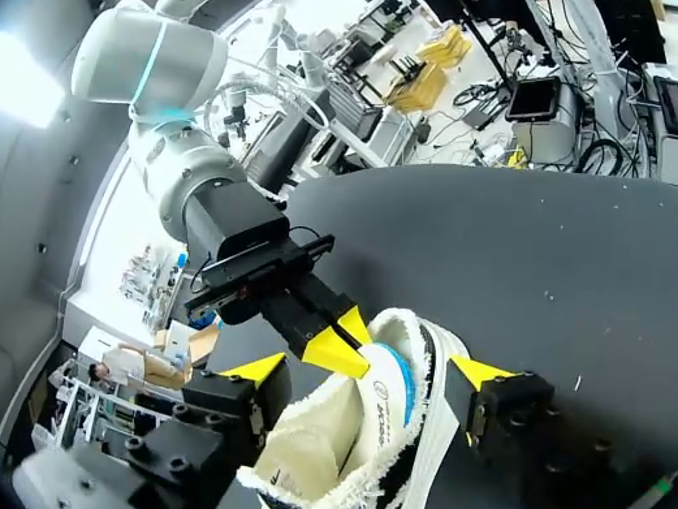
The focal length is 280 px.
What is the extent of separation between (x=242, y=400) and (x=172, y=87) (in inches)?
10.03

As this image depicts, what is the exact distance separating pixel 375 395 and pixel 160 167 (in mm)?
261

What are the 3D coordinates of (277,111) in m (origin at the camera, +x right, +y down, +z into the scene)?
(-0.965, -2.139, 3.672)

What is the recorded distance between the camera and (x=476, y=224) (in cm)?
20.2

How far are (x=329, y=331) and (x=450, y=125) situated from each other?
1.806 m

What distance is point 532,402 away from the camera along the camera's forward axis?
58mm

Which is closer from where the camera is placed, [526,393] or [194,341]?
[526,393]

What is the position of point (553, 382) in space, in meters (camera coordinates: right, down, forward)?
(0.118, 0.072, 0.107)

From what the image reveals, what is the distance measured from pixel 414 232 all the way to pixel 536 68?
42.19 inches

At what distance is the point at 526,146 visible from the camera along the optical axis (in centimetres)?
76.1

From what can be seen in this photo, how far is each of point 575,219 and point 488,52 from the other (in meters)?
1.544

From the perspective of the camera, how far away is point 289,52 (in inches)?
52.87

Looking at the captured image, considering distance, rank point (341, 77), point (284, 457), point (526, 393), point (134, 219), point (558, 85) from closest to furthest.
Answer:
point (526, 393), point (284, 457), point (558, 85), point (341, 77), point (134, 219)

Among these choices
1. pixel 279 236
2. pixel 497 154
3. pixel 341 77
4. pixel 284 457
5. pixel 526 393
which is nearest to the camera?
pixel 526 393

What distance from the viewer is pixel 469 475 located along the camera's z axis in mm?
114

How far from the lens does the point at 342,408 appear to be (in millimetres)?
157

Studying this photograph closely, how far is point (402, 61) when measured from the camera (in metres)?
1.839

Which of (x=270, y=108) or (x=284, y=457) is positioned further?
(x=270, y=108)

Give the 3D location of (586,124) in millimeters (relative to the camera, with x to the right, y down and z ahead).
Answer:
(909, -511, 627)

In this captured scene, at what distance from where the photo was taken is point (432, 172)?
27.7 centimetres

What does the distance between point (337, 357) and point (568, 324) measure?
5.54 inches

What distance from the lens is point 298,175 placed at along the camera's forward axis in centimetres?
228.0

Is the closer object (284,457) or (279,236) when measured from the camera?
(284,457)
